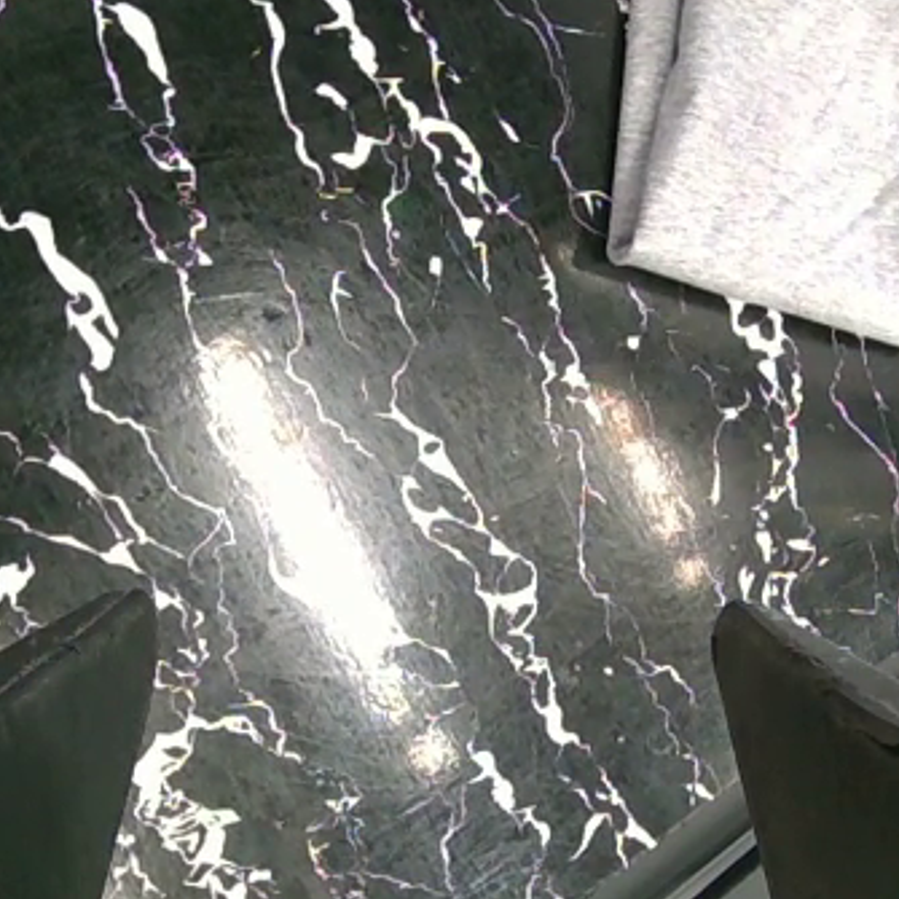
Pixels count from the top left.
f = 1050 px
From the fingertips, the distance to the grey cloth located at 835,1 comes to 39.2 cm.
